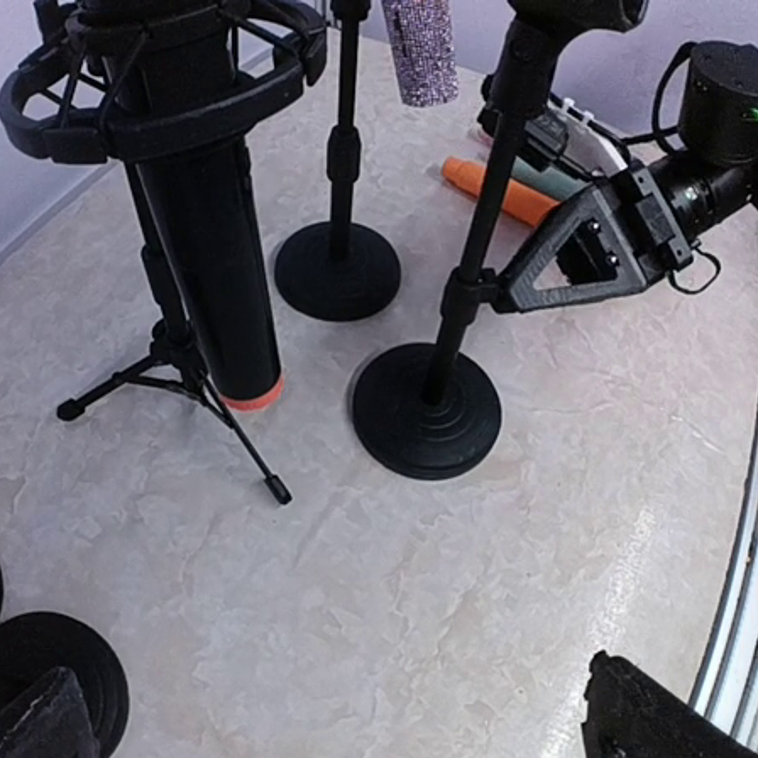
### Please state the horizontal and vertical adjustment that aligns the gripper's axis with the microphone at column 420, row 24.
51 millimetres right and 154 millimetres up

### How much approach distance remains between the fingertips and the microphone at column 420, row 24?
around 291 millimetres

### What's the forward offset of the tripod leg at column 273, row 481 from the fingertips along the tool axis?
around 277 millimetres

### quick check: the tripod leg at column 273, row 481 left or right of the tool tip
left

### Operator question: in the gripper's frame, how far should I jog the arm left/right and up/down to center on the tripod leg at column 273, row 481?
38 millimetres left and 135 millimetres down

